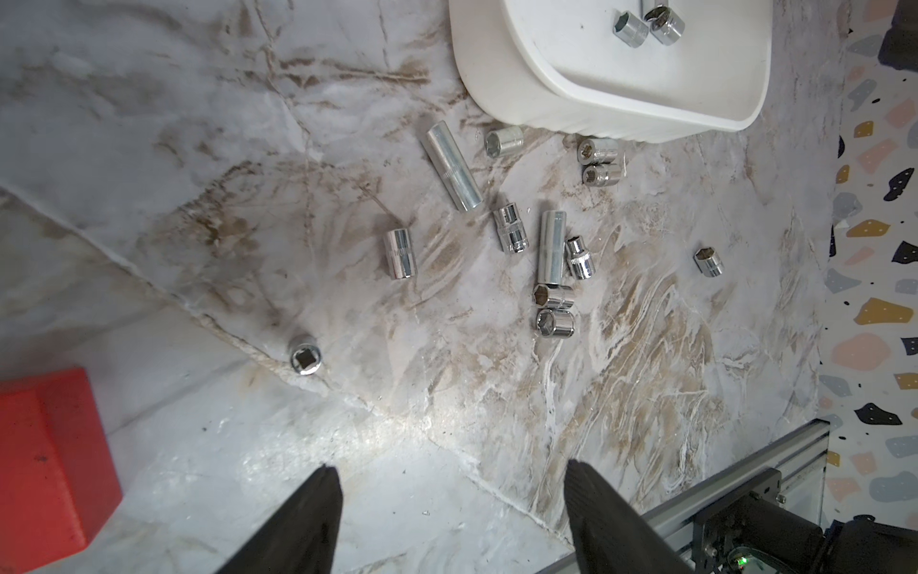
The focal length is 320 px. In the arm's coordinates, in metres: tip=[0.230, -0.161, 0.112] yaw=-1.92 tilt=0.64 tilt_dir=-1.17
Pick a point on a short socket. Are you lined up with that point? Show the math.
Short socket: at (305, 353)
Where the gripper would land if lowered straight down: (369, 385)
Error right in the picture ≈ -0.035 m
Error up in the picture ≈ 0.025 m
Picture right, in the arm's axes = (cos(yaw), sin(yaw)) = (cos(-1.92), sin(-1.92)) = (-0.342, -0.940)
Picture up, in the arm's axes = (-sin(yaw), cos(yaw)) = (0.940, -0.342)
Move = error right · picture right + error up · picture up = -0.035 · (-0.342, -0.940) + 0.025 · (0.940, -0.342) = (0.035, 0.024) m
Target = tip + move = (0.230, -0.161) + (0.035, 0.024) = (0.265, -0.137) m
Distance to move = √(0.035² + 0.024²) = 0.042 m
Lined up (within 0.02 m)? 0.042 ≥ 0.02, so no
